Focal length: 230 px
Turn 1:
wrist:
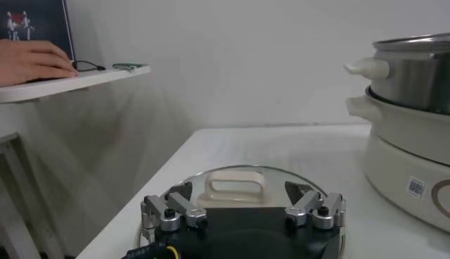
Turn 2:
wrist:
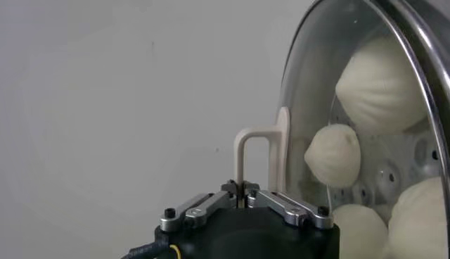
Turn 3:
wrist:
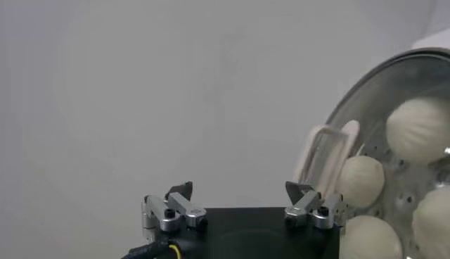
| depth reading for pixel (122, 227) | 58 cm |
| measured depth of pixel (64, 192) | 58 cm |
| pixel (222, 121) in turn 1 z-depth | 72 cm |
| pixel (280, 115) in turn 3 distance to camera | 57 cm |
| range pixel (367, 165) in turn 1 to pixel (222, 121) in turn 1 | 43 cm |
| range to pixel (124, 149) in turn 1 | 83 cm |
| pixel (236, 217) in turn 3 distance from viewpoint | 17 cm |
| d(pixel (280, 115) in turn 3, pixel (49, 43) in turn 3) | 59 cm |
